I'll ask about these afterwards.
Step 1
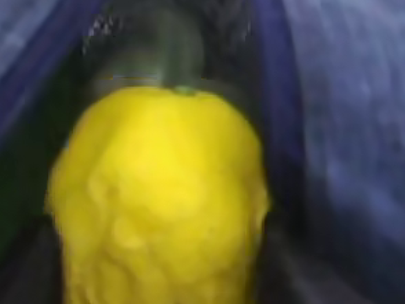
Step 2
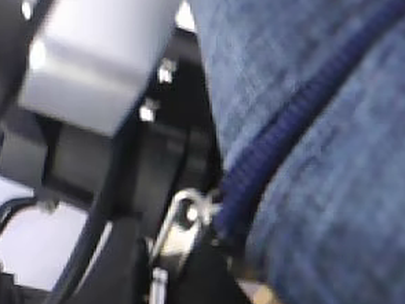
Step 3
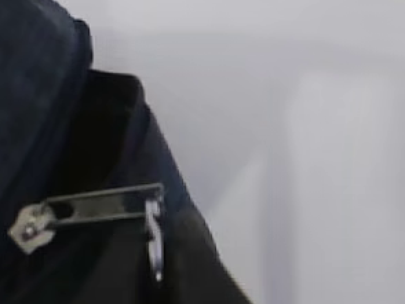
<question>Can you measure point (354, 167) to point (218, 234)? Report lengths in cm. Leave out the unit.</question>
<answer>6.7</answer>
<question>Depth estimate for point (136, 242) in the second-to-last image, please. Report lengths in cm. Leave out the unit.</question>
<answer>10.6</answer>
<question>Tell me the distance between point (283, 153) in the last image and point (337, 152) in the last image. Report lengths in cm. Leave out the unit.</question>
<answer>2.4</answer>
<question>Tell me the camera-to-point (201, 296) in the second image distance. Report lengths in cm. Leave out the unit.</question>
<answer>9.0</answer>
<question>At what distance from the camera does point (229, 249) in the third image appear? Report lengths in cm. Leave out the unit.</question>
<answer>27.9</answer>
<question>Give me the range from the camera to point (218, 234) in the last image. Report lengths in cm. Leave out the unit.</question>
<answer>28.0</answer>
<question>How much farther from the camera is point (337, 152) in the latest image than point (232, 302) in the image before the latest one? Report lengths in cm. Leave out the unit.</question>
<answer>20.7</answer>
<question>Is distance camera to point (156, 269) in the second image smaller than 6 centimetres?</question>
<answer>no</answer>
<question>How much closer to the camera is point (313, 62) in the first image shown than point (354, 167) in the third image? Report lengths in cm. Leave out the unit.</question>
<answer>19.9</answer>
